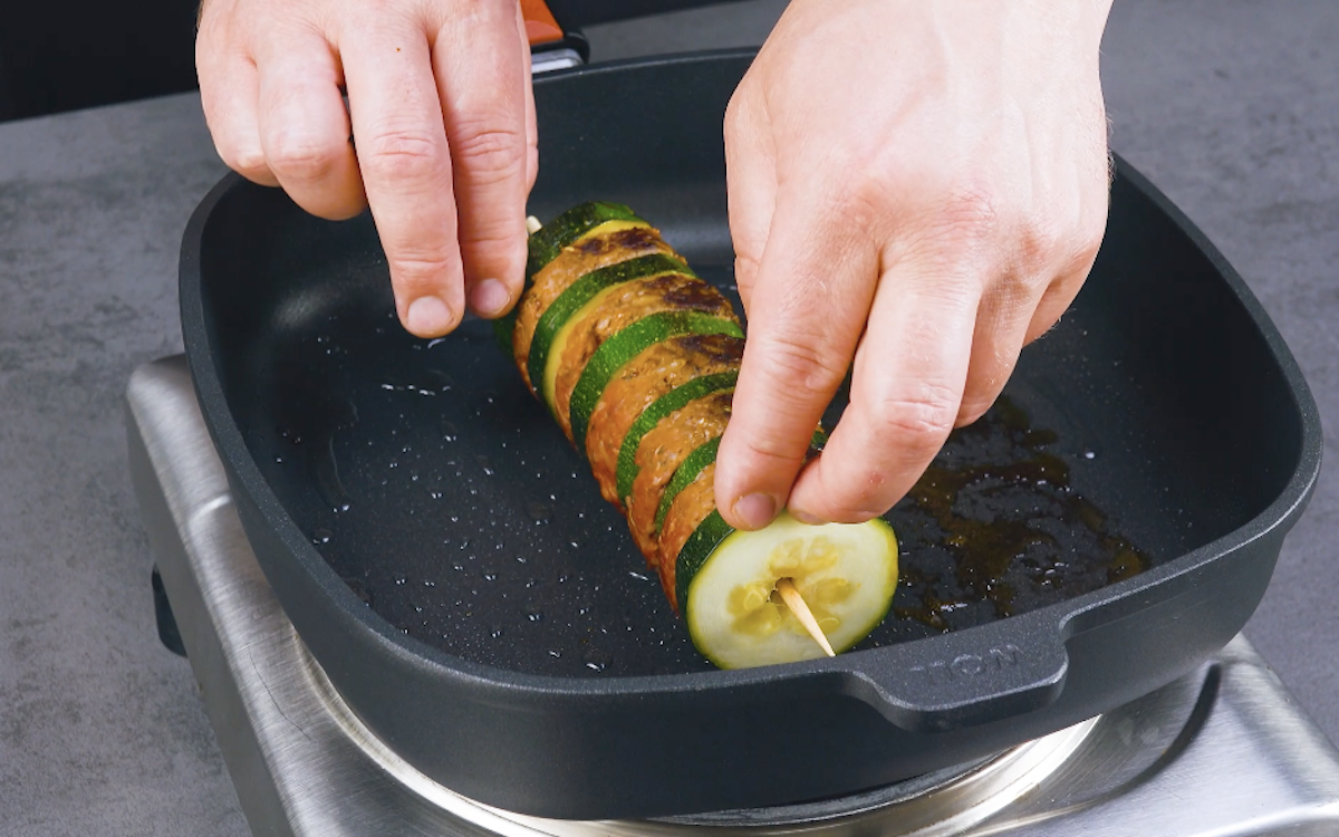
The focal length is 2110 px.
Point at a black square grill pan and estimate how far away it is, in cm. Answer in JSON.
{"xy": [558, 575], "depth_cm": 54.3}
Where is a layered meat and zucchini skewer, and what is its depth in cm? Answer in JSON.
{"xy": [670, 431], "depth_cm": 52.3}
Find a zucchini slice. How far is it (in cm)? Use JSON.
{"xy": [755, 603], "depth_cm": 49.8}
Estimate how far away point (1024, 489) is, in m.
0.57
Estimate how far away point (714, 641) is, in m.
0.50
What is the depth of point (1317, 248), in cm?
72.5
